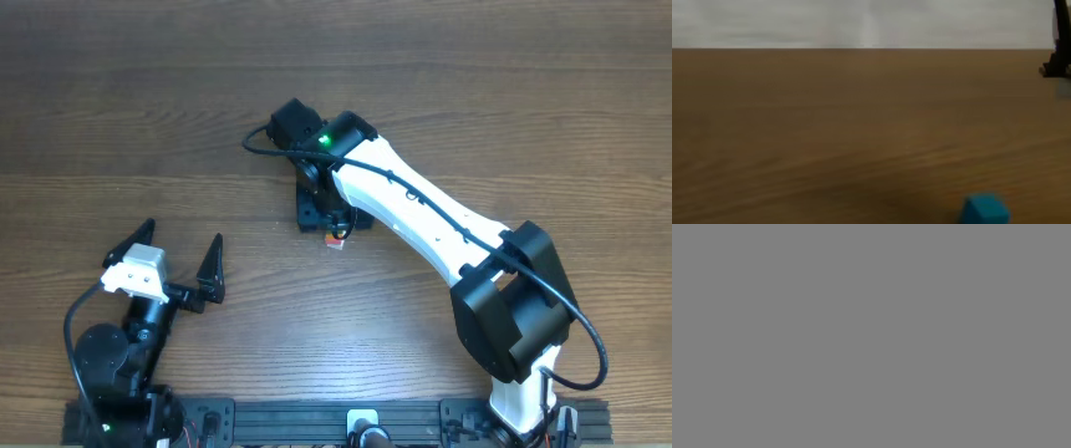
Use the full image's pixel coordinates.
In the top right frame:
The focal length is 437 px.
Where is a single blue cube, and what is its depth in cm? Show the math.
Location: (984, 218)
Edge pixels: (958, 218), (1009, 218)
Size in pixels = 1009 - 958 = 51 px
Actual size: about 3.9 cm
Distance = focal length * actual size / size in pixels = 437 * 3.9 / 51 = 33.4 cm
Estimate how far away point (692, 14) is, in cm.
59.9
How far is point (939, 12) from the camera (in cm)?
68.1
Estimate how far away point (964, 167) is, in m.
0.437
